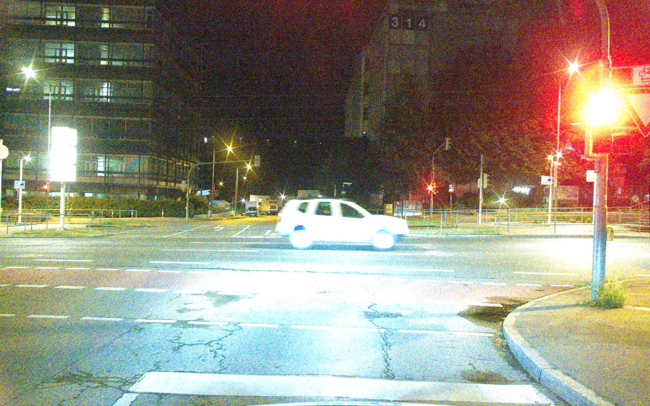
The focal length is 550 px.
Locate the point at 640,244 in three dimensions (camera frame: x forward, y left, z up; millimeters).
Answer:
(19845, -11248, -1559)

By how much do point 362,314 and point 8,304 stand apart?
5.17 m

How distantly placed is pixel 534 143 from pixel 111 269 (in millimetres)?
45698

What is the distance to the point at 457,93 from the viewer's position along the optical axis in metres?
53.6

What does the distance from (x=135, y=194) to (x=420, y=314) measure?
57.1 metres

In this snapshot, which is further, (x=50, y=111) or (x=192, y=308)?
(x=50, y=111)

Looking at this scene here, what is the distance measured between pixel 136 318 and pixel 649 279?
403 inches

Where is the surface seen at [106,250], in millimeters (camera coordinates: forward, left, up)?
(17252, 7053, -1527)

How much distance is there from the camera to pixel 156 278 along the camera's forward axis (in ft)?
35.6

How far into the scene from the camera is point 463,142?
54376mm

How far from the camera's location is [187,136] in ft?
242

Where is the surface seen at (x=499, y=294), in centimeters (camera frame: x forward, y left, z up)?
(988, -305, -164)

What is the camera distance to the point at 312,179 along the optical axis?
7914 centimetres

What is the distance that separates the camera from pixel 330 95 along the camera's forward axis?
90.1 ft

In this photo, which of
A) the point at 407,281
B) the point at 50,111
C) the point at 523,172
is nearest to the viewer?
the point at 407,281

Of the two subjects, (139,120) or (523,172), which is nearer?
(523,172)

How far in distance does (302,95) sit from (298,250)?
39.7ft

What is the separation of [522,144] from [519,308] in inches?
1775

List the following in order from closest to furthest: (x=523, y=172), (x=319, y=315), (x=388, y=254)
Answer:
(x=319, y=315)
(x=388, y=254)
(x=523, y=172)

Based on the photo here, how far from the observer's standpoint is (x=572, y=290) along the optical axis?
10331 mm

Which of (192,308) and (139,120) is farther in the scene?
(139,120)

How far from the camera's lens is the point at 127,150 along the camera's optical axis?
58.9 metres

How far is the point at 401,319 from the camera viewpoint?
7.56 m
